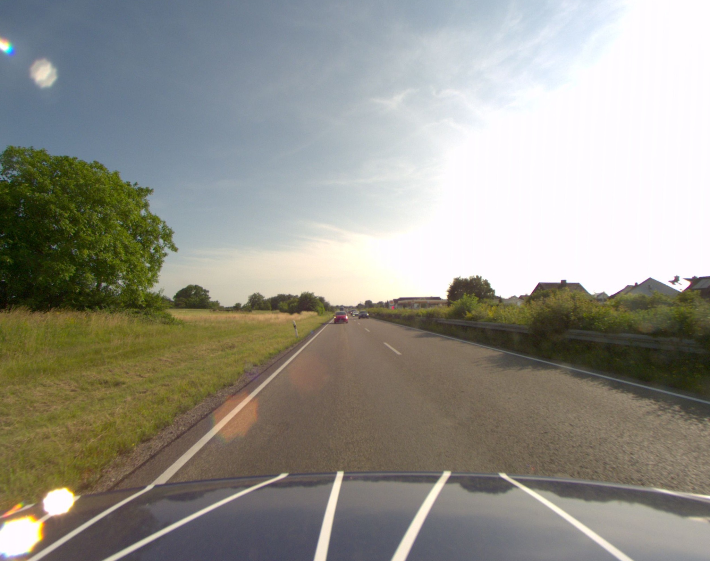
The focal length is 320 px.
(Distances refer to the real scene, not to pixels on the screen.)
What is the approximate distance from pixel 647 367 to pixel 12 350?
55.2 feet

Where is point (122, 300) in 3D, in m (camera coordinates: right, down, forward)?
(-14.65, 1.30, 19.20)

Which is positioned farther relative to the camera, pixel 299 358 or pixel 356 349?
pixel 356 349

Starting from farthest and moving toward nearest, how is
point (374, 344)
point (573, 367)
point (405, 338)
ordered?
point (405, 338)
point (374, 344)
point (573, 367)

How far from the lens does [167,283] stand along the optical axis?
881 inches

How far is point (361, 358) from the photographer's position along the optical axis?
35.5ft

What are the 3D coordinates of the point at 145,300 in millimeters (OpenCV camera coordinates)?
(-14527, 1429, 21220)

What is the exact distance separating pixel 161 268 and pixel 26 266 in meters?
7.12

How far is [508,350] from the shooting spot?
1180 cm

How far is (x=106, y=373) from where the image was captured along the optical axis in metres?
8.05

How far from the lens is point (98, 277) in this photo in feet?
62.0

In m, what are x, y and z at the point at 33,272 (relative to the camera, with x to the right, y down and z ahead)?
(-18.22, -0.44, 17.21)

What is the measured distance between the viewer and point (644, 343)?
721 cm

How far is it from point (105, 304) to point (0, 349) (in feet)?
39.2

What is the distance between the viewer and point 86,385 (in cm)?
705

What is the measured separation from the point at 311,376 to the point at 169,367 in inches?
210

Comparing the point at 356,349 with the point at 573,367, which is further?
the point at 356,349

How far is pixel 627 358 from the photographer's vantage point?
24.5ft

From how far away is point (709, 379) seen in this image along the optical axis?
20.1 feet

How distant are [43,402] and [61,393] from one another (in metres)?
0.68

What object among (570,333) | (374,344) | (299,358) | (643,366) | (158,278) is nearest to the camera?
(643,366)

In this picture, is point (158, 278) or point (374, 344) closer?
point (374, 344)

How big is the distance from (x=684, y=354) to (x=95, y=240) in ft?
77.8
